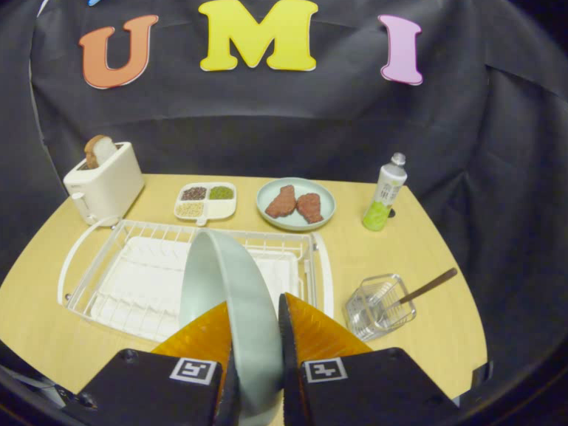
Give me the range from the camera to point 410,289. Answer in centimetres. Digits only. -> 43.1
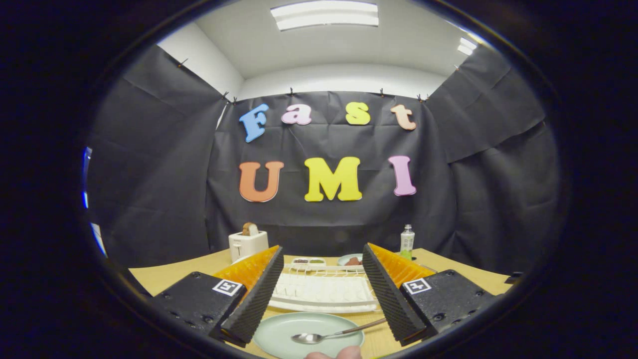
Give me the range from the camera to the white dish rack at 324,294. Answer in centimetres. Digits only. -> 35.7
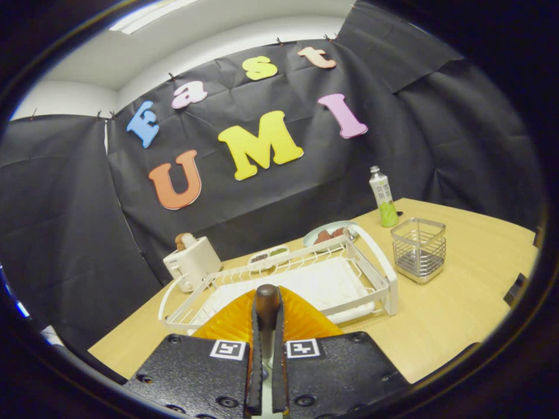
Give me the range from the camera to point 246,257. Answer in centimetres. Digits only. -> 77.1
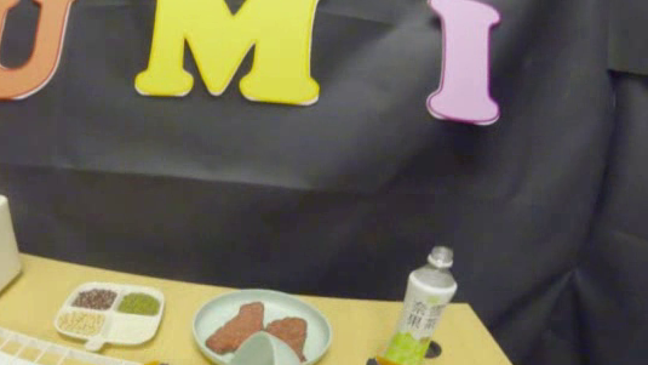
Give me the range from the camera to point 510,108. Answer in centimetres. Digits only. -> 78.0
